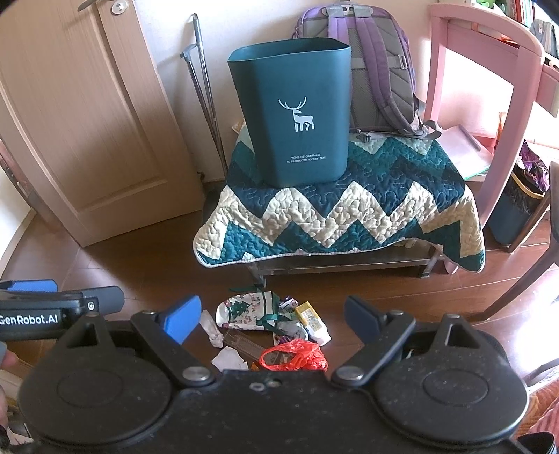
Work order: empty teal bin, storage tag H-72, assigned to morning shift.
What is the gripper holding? Nothing.
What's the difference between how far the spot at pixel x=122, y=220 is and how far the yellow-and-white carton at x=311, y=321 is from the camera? The gap is 36.8 centimetres.
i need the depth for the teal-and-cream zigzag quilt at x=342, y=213 Estimated at 54.1 centimetres.
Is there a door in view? Yes, on the left.
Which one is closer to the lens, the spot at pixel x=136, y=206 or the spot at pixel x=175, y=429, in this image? That would be the spot at pixel x=175, y=429.
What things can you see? Teal bin, backpack, zigzag quilt, bench, door, pink chair or stand, crumpled items on the floor, gripper.
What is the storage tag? H-72
